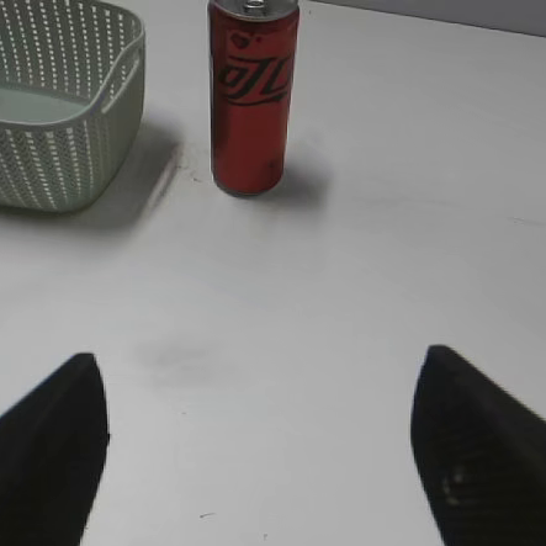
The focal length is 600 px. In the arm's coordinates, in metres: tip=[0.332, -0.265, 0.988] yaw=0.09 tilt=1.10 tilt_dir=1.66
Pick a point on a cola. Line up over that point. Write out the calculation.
Cola: at (254, 96)
Where the gripper would land: below the image
Offset right in the image ≈ -0.002 m
Offset up in the image ≈ 0.268 m
Image right, in the arm's axes = (cos(yaw), sin(yaw)) = (cos(0.09), sin(0.09)) = (0.996, 0.090)
Image up, in the arm's axes = (-sin(yaw), cos(yaw)) = (-0.090, 0.996)
Move = offset right · image right + offset up · image up = -0.002 · (0.996, 0.090) + 0.268 · (-0.090, 0.996) = (-0.026, 0.267) m
Goal = tip + move = (0.332, -0.265) + (-0.026, 0.267) = (0.306, 0.002) m
Length of the move = √((-0.026)² + 0.267²) = 0.268 m
Already lined up (within 0.02 m)? 0.268 ≥ 0.02, so no
